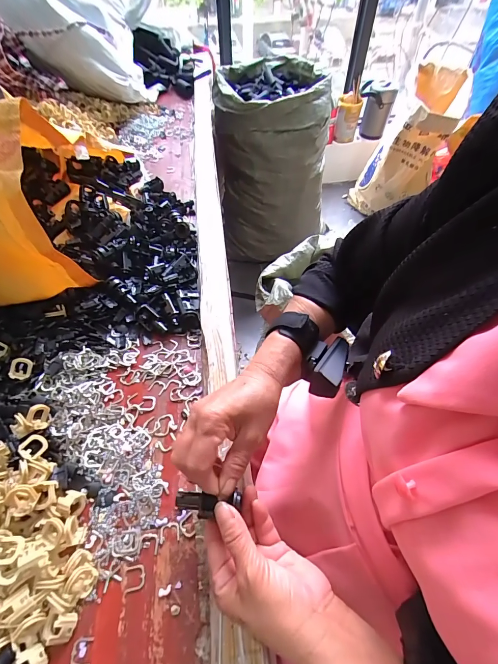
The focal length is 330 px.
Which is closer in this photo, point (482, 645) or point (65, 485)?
point (482, 645)

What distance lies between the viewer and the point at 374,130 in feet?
5.167

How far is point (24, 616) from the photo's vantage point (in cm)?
27.2

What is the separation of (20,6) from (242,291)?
1.002 m

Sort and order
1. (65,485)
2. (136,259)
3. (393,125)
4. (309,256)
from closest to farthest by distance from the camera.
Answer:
(65,485) → (136,259) → (309,256) → (393,125)

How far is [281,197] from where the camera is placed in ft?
3.737

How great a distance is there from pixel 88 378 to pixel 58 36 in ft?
2.781

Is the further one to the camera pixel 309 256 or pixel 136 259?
pixel 309 256

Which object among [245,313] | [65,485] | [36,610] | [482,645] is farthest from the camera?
[245,313]

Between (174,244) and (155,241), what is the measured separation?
39 millimetres

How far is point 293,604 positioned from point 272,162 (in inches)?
43.69

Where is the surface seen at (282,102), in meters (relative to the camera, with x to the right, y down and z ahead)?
(0.095, -0.642, 0.913)

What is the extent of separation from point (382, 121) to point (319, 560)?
1.842 meters

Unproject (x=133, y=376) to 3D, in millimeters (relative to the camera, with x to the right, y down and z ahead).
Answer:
(-152, 59, 429)

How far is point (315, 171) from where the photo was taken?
111.8 centimetres

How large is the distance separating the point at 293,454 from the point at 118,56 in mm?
1046

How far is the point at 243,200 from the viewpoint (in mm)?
1204

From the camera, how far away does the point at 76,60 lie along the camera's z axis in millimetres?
791

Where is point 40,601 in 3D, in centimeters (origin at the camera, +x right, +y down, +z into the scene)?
(-17.9, 23.1, 28.0)

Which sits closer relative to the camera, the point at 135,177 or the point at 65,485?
the point at 65,485

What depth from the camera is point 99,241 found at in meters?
0.518

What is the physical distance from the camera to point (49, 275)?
438 millimetres

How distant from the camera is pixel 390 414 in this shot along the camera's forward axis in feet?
0.661
